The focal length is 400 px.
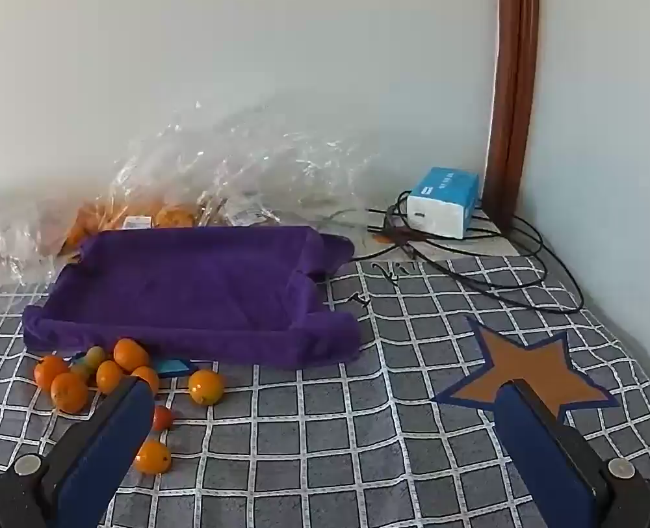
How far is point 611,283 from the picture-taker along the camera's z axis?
0.445 m

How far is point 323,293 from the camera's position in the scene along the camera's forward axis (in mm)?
479

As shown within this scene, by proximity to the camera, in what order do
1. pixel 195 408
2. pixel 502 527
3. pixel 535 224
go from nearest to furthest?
pixel 502 527 → pixel 195 408 → pixel 535 224

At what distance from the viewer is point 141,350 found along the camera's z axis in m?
0.367

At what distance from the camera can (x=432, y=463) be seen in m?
0.286

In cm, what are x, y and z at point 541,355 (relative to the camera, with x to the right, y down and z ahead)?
(23.5, 9.9, 38.0)

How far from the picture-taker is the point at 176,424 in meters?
0.327

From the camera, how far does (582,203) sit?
496mm

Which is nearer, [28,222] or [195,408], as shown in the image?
[195,408]

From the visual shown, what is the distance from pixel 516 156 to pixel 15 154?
0.940 m

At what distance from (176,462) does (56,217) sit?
46.6 cm

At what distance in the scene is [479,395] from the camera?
342mm

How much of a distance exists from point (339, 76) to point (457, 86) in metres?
0.208

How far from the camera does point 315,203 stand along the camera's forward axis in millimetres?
621

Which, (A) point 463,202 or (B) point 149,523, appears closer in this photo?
(B) point 149,523

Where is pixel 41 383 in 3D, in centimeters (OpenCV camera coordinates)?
(-29.2, 12.3, 32.4)

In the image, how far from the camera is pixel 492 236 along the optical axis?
590mm

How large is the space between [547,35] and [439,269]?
428 millimetres

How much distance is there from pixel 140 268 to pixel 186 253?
2.80 inches

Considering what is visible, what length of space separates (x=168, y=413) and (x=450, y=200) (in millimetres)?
458

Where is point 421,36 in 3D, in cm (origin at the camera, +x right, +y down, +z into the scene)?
(15.9, -37.6, 57.1)

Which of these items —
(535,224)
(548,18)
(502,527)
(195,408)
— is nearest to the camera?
(502,527)

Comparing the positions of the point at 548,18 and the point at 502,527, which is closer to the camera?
the point at 502,527
